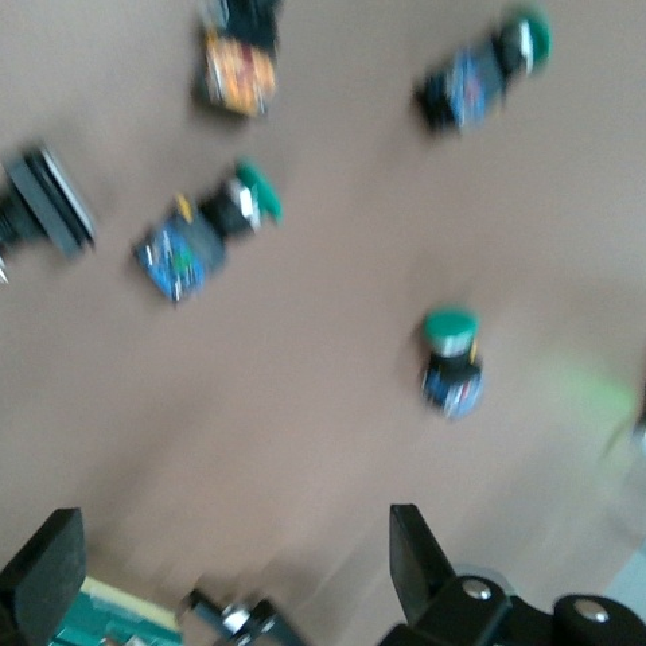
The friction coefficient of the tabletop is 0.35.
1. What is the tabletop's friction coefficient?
0.35
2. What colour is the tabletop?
Beige-brown
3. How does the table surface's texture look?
Smooth and plain
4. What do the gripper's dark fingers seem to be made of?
Black plastic
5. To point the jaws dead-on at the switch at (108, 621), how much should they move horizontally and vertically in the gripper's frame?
88 millimeters left, then 139 millimeters down
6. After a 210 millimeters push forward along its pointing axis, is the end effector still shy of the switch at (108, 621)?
no
